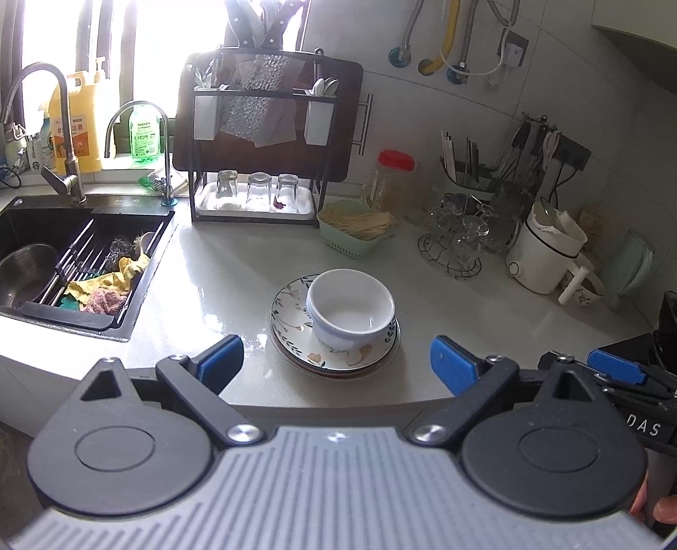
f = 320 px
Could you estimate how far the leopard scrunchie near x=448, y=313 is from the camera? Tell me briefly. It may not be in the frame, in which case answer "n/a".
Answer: n/a
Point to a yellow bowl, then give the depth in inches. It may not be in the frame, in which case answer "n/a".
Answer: n/a
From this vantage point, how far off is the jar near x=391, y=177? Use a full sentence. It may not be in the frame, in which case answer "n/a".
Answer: The jar near x=391, y=177 lies at roughly 28.0 inches from the camera.
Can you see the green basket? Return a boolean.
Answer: True
